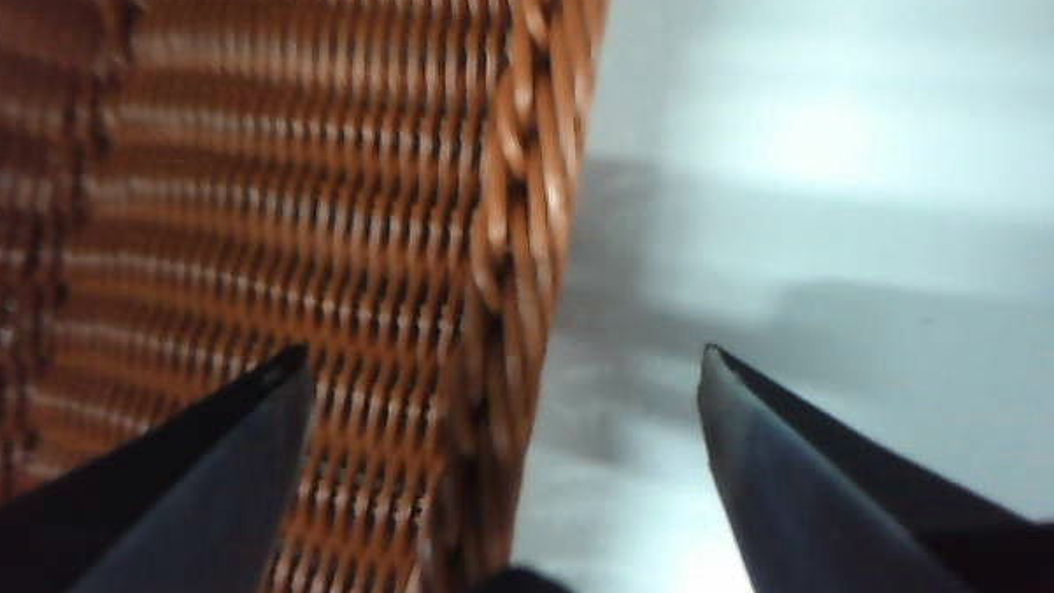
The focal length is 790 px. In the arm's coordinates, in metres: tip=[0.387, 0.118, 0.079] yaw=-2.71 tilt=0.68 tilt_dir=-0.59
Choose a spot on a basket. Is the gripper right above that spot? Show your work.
Basket: at (269, 41)
Spot straight below the gripper: (596, 368)
Gap right in the picture ≈ -0.081 m
Gap up in the picture ≈ 0.083 m
Picture right, in the arm's axes = (cos(yaw), sin(yaw)) = (cos(-2.71), sin(-2.71)) = (-0.908, -0.418)
Picture up, in the arm's axes = (-sin(yaw), cos(yaw)) = (0.418, -0.908)
Move = gap right × picture right + gap up × picture up = -0.081 × (-0.908, -0.418) + 0.083 × (0.418, -0.908) = (0.108, -0.042) m
New position = tip + move = (0.387, 0.118) + (0.108, -0.042) = (0.495, 0.076) m
Distance to move = √(0.108² + (-0.042)²) = 0.116 m
Lined up (within 0.02 m)? 0.116 ≥ 0.02, so no
